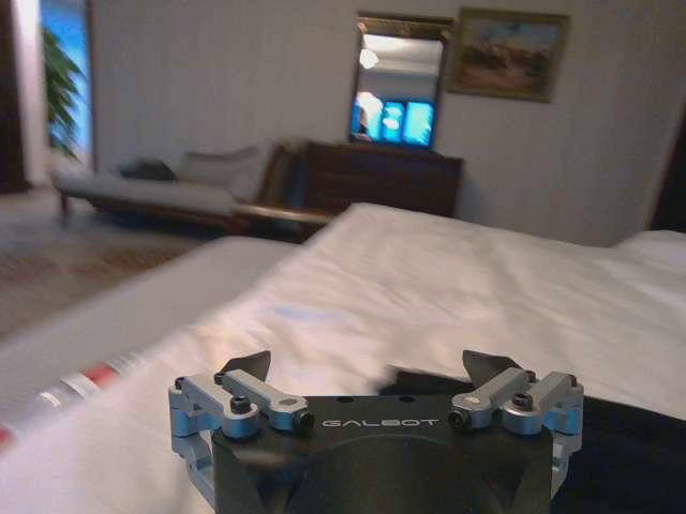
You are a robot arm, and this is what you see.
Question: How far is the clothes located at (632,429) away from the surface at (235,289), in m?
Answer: Approximately 1.0m.

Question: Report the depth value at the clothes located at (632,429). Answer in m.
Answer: Approximately 0.4m.

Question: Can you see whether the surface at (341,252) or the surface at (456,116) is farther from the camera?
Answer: The surface at (456,116).

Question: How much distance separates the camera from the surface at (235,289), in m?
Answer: Approximately 1.2m.

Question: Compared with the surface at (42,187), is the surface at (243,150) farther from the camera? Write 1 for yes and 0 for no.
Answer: 0

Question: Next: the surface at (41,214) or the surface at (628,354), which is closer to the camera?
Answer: The surface at (628,354).

